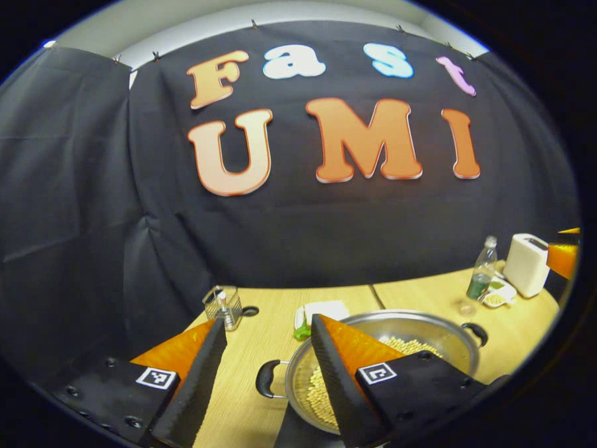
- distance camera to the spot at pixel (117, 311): 45.3 centimeters
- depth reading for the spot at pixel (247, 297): 70.2 centimeters
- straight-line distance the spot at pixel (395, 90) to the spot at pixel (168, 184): 90.4 centimeters
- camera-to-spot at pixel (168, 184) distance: 68.9 centimeters
